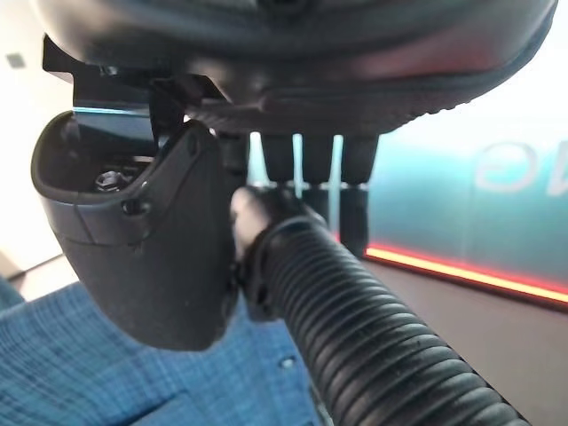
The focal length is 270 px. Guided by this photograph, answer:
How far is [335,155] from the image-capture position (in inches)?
4.64

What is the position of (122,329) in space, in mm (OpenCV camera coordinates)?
(-43, 29, 72)

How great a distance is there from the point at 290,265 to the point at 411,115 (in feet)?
0.160

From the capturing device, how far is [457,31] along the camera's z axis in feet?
0.143

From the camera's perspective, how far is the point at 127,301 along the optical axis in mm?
65

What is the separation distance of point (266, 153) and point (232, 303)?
60mm

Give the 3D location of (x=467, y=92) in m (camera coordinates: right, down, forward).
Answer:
(0.039, -0.027, 0.055)

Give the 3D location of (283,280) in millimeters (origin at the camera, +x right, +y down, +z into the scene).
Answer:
(0, 16, 71)

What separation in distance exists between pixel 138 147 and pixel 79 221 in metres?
0.019

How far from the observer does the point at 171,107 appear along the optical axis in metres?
0.061

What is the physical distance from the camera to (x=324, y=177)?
4.81 inches

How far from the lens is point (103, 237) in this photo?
0.055 m

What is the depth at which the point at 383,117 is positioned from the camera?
0.224 feet

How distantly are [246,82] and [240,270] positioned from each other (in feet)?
0.188

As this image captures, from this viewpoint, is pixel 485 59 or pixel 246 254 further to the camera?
pixel 246 254

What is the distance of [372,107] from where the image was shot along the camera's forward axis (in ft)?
0.199

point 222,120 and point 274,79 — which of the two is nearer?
point 274,79

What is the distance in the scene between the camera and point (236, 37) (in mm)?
43

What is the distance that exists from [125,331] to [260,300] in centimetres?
3.8

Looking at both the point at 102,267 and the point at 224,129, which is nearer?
the point at 102,267
